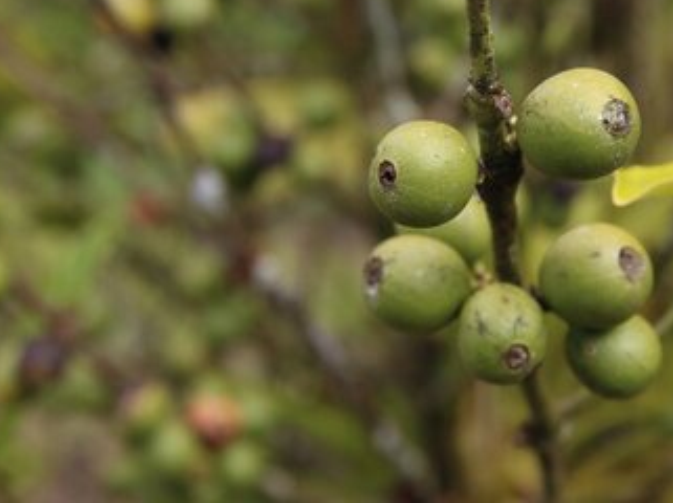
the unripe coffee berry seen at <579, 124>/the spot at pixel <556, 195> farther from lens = spot at pixel <556, 195>
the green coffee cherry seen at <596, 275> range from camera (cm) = 22.8
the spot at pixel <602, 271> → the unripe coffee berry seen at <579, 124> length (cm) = 2.4
